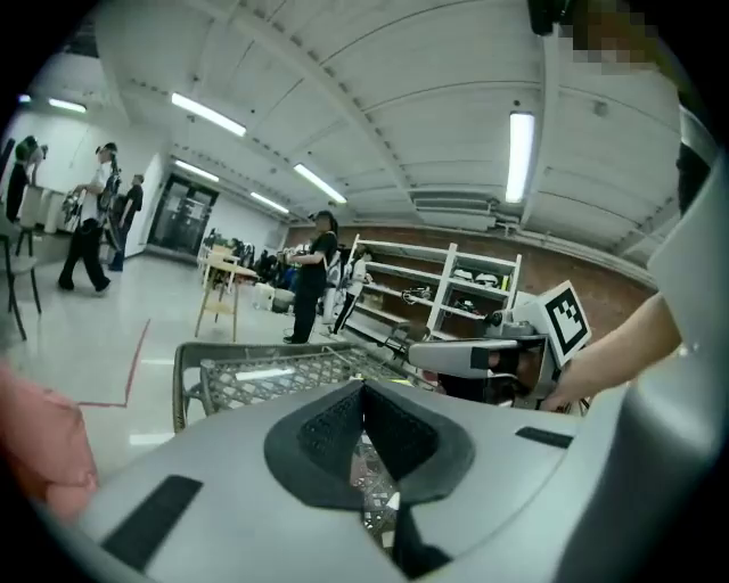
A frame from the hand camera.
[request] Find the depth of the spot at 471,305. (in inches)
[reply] Around 88.5 in.
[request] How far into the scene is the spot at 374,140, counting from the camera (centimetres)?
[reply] Around 175.9 cm.
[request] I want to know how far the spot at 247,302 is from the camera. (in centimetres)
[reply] Roughly 294.5 cm from the viewpoint.
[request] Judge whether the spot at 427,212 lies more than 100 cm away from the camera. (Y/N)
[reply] Y
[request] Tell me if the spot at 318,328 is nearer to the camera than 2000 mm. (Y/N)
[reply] N
